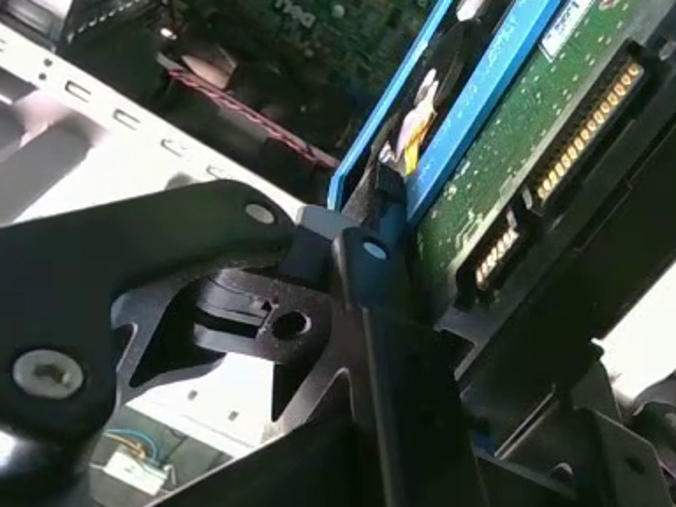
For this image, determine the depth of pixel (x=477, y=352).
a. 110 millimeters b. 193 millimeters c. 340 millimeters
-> a. 110 millimeters
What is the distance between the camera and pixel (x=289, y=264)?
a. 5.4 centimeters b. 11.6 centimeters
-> b. 11.6 centimeters
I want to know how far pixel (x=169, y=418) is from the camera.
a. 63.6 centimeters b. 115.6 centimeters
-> a. 63.6 centimeters
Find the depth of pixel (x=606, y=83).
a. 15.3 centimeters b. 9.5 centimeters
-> b. 9.5 centimeters
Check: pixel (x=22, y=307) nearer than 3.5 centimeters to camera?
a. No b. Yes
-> a. No
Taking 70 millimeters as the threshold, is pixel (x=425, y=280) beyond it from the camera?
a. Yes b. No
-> a. Yes
